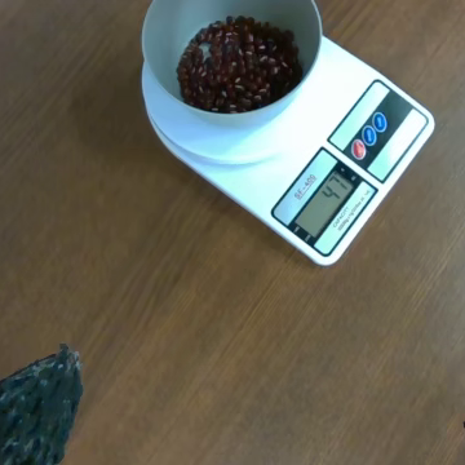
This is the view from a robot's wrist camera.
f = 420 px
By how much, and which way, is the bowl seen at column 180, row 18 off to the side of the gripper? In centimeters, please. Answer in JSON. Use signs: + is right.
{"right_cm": -7.5}

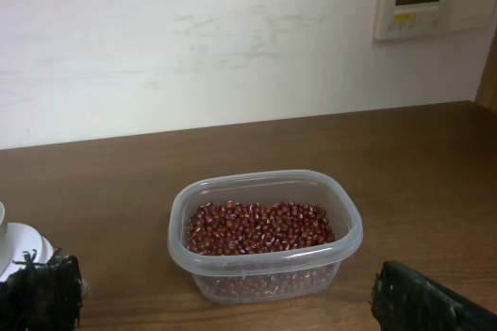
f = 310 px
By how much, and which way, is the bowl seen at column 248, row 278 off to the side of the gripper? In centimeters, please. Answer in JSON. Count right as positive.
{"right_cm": 1.2}

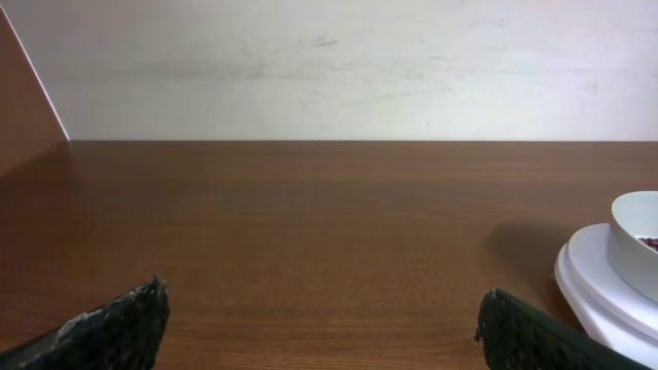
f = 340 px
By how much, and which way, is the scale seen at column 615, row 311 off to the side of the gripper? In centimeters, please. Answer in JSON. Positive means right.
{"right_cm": 21.7}

